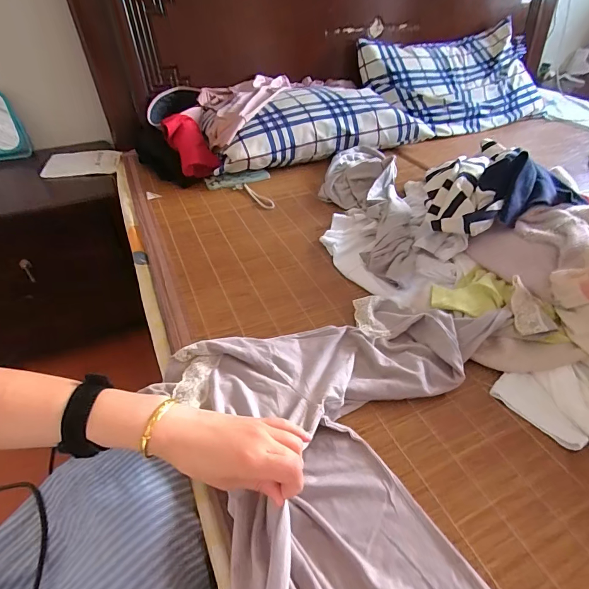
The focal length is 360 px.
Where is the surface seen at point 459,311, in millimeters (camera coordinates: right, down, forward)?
(244, 26, 536)

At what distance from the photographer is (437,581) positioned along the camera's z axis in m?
0.33

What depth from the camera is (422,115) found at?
1152 millimetres

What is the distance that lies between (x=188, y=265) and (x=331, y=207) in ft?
1.16

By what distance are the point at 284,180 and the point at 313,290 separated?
0.44 m

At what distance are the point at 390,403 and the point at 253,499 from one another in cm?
20.8

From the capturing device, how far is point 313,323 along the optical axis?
569mm

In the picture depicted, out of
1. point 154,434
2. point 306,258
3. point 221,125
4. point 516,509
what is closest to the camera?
point 154,434

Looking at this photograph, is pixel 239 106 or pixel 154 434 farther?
pixel 239 106

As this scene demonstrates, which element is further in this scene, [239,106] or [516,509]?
[239,106]

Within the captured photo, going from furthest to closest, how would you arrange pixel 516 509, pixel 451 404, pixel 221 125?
pixel 221 125 > pixel 451 404 > pixel 516 509

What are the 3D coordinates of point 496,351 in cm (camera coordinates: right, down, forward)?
(28.1, 7.9, 50.4)

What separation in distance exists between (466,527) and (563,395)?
0.21 m

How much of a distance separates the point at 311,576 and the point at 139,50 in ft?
4.17

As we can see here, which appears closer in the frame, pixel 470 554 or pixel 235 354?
pixel 470 554

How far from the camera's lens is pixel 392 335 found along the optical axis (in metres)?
0.54

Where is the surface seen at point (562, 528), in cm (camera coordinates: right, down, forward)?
(26.4, 23.1, 35.7)

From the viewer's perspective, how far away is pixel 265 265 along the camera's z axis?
684 millimetres

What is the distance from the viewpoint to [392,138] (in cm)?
103.5

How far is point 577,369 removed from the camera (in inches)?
18.41

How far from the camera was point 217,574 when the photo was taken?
1.117 ft

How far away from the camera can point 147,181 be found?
91.2cm

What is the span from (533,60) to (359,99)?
45.90 inches
